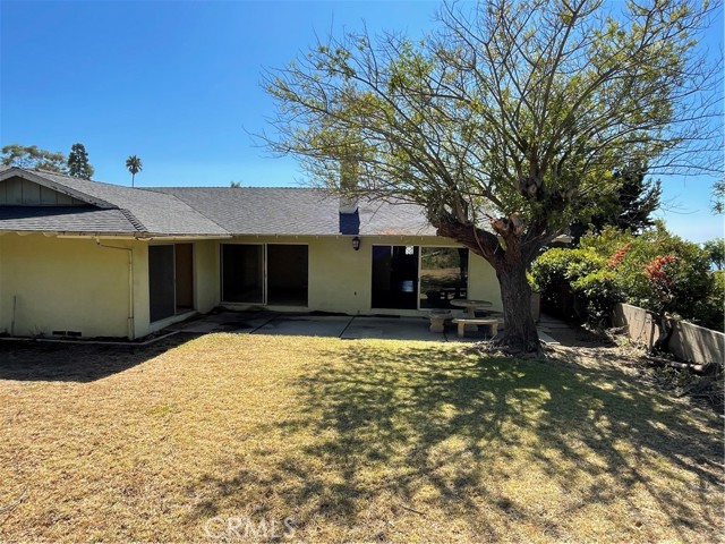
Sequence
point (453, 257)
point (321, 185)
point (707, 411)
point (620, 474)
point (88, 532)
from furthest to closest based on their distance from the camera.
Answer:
point (453, 257) > point (321, 185) > point (707, 411) > point (620, 474) > point (88, 532)

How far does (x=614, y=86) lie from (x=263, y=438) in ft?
27.7

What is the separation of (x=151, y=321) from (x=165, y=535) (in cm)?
850

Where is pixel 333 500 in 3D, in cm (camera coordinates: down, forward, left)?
(193, 363, 24)

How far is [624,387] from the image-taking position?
7.10 meters

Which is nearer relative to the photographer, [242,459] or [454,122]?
[242,459]

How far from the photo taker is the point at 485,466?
14.0 ft

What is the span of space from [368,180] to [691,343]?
6967mm

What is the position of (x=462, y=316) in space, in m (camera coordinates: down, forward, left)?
(1.27, 12.20, -2.85)

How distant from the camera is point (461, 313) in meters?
12.8

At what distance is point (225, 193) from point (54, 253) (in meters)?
7.81

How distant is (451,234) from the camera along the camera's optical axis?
938 centimetres

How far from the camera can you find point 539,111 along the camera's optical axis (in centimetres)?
819

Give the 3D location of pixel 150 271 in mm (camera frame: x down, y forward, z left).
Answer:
(-14, 10609, 5260)

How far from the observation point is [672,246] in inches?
347

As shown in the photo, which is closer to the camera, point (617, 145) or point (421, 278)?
point (617, 145)

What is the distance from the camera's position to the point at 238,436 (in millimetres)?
4809

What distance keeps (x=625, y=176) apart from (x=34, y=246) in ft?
43.5

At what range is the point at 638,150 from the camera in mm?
8625

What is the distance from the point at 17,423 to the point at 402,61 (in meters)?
7.91

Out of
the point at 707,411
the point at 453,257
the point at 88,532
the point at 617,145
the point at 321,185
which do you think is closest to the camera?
the point at 88,532

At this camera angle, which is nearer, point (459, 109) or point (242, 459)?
point (242, 459)

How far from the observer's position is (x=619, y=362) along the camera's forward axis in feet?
28.8
